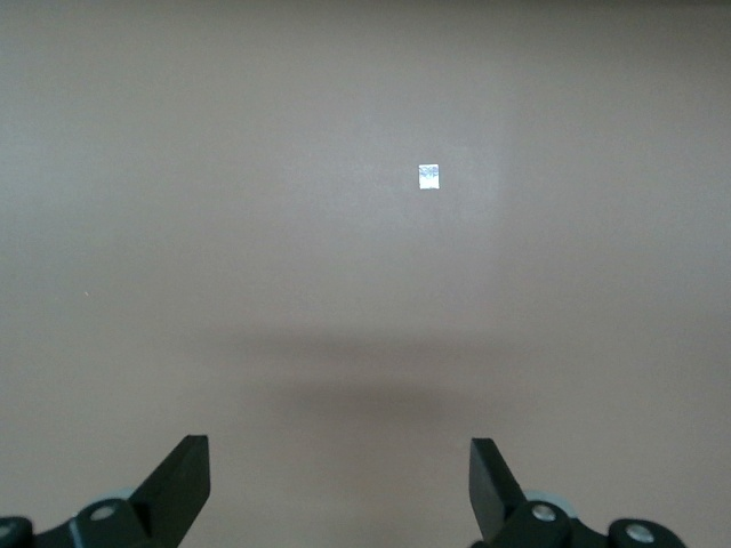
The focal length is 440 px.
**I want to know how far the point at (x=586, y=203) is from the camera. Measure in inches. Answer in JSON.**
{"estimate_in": 21.9}

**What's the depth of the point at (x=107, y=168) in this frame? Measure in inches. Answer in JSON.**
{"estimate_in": 22.6}

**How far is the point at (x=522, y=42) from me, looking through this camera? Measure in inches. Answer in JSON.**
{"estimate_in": 21.4}

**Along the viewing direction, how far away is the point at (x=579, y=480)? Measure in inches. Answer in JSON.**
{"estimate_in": 22.9}

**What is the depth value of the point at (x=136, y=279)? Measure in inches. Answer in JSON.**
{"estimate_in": 23.0}

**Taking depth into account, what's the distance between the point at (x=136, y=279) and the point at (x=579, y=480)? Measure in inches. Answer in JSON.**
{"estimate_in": 25.4}

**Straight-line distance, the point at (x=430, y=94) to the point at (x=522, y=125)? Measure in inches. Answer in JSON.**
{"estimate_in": 4.8}

